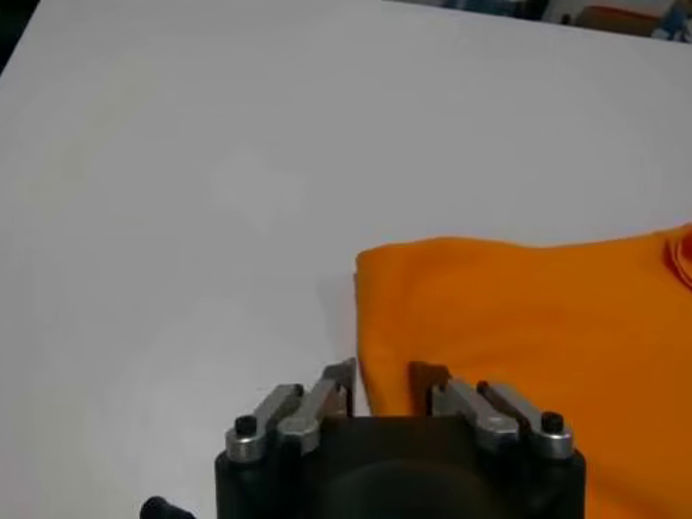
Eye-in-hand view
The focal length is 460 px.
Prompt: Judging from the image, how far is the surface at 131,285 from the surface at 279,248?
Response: Approximately 3.2 inches.

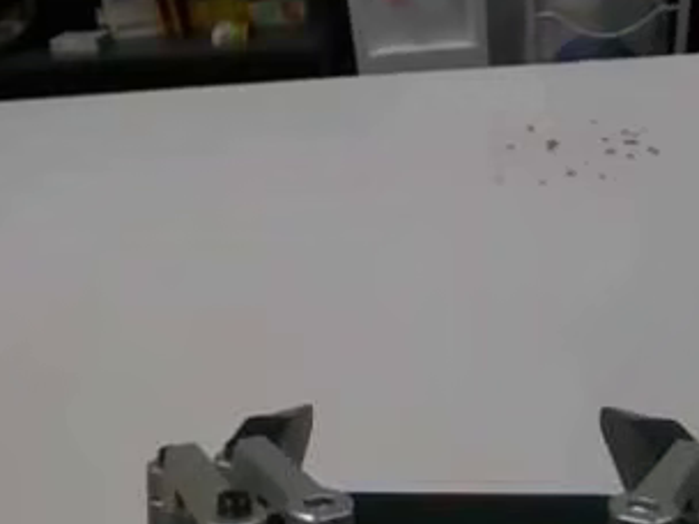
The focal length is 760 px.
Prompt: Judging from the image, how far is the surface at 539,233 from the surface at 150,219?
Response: Approximately 10.2 inches.

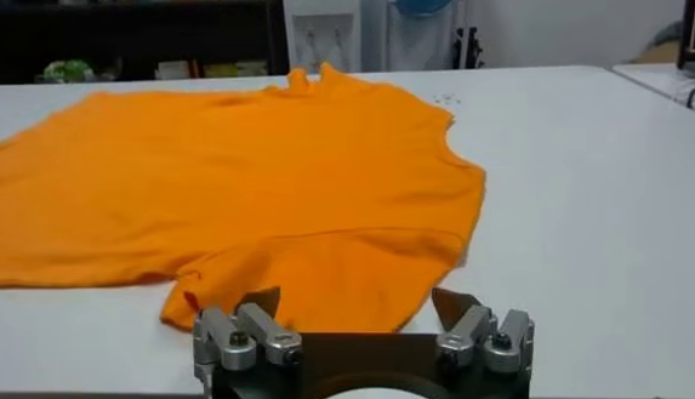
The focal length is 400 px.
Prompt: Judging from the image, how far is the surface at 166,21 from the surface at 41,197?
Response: Approximately 72.1 inches.

